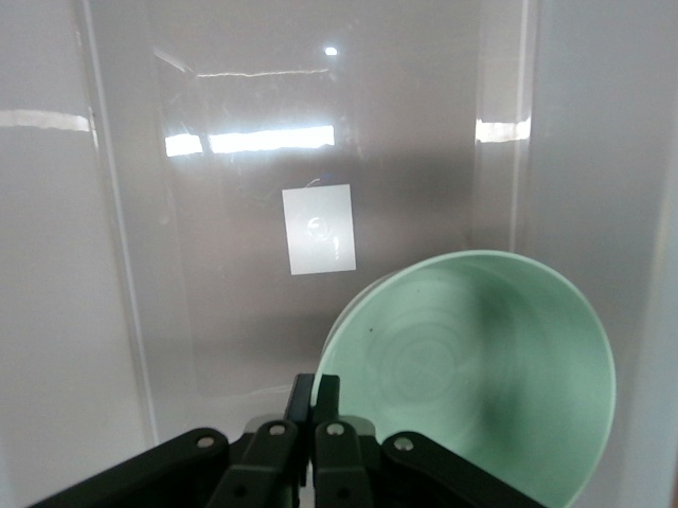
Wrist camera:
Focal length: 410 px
Question: I need the width of the white label.
Answer: ~0.036 m

Question: camera to the mint-green bowl distance pls
Answer: ~0.205 m

Question: I'd like to know the distance between the white label at (319, 229) and the mint-green bowl at (482, 370).
Answer: ~0.111 m

